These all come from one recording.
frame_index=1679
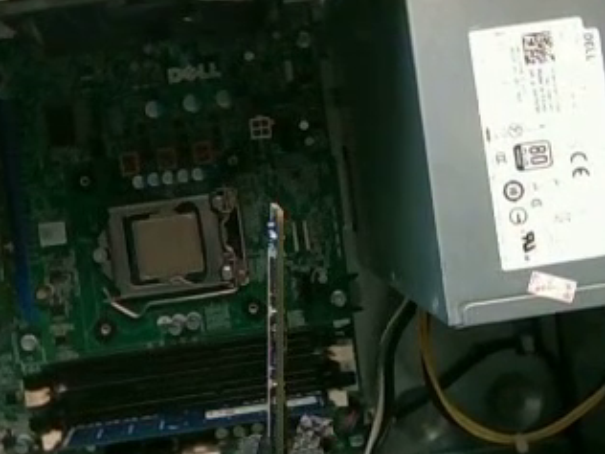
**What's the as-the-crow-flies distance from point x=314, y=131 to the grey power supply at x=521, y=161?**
0.150 m

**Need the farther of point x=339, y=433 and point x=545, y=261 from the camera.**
point x=339, y=433

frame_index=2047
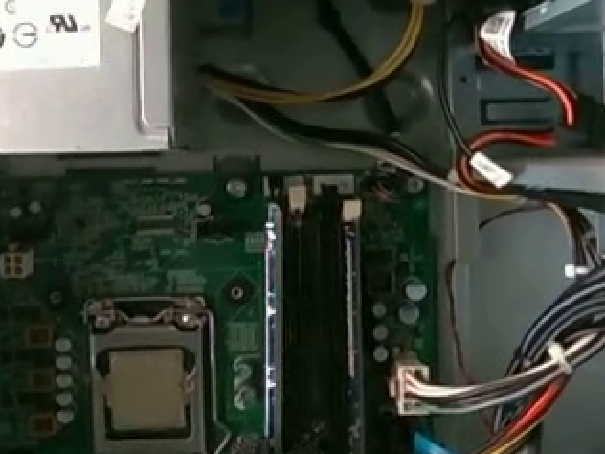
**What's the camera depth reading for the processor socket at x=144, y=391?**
0.310 m

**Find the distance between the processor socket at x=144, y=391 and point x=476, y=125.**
0.175 m

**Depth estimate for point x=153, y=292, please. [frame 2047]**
0.312 m

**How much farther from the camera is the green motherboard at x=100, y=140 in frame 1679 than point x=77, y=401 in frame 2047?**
0.058 m

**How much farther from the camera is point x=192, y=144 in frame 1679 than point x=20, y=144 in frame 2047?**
0.207 m

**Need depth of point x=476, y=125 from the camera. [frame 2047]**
0.321 m

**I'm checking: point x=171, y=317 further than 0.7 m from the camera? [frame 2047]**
no

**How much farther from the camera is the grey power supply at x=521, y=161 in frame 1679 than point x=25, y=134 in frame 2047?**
0.084 m

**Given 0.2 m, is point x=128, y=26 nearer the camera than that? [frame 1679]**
no

